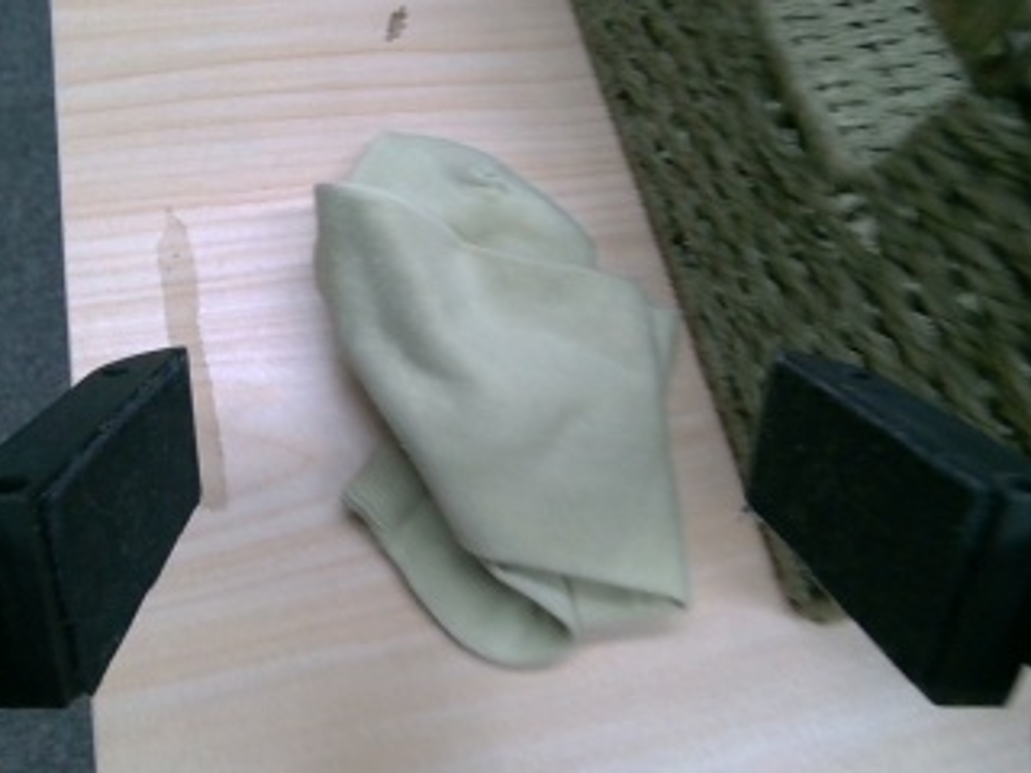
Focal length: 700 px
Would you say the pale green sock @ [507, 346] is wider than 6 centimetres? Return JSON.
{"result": true}

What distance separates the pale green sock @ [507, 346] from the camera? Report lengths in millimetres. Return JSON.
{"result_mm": 177}

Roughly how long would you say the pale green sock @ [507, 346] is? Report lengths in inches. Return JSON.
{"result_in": 5.9}

